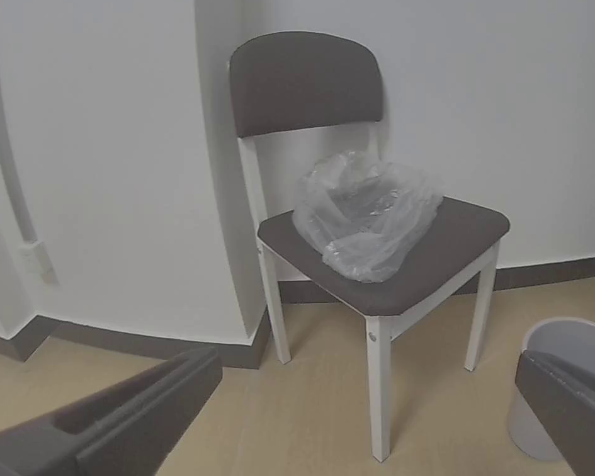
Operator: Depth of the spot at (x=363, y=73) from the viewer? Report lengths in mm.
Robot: 697mm
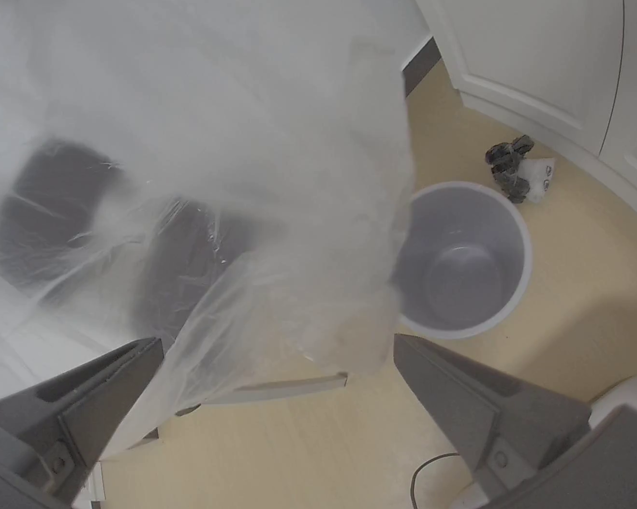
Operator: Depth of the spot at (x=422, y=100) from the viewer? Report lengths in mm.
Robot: 698mm
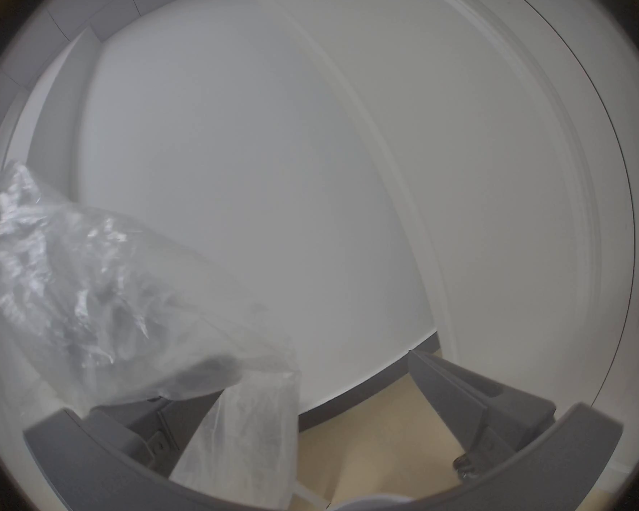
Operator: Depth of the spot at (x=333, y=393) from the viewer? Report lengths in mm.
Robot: 581mm
